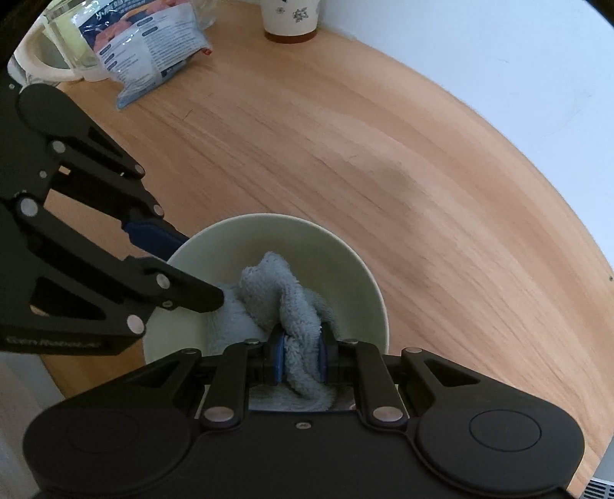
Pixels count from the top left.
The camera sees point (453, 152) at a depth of 22.5 cm.
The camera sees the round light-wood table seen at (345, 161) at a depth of 21.9 cm.
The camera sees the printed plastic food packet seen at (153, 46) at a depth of 20.6 cm.
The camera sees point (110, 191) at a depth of 10.8 cm.
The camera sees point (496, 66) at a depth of 17.7 cm.
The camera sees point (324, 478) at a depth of 4.0 cm.
